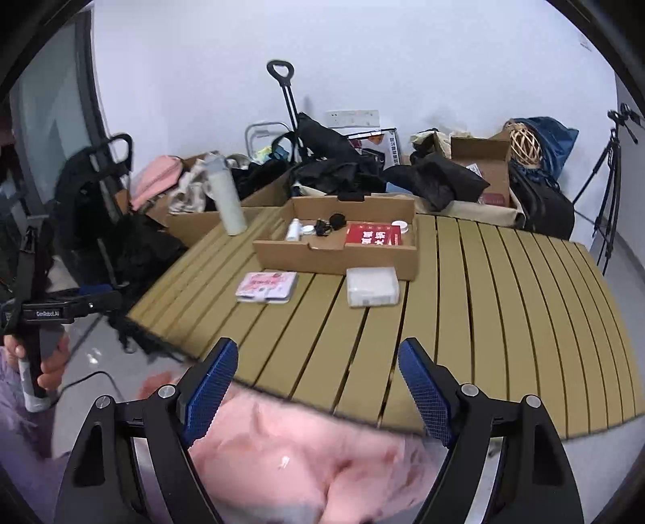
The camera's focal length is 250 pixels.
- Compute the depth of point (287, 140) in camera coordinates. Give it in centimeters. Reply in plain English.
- The distance between the lens and point (287, 140) is 100.1 cm.
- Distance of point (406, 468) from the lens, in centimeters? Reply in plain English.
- Looking through the camera, point (406, 468) is about 20.4 cm away.
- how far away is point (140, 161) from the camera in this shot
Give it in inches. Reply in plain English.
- Point (140, 161) appears at a camera distance of 49.3 in.
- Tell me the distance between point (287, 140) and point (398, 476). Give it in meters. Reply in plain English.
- The direct distance between point (287, 140) and point (398, 476) works out to 1.176 m.
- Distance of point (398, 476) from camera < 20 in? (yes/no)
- Yes
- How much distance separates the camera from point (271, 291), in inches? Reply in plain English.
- From the viewpoint of this photo, point (271, 291) is 16.7 in away.
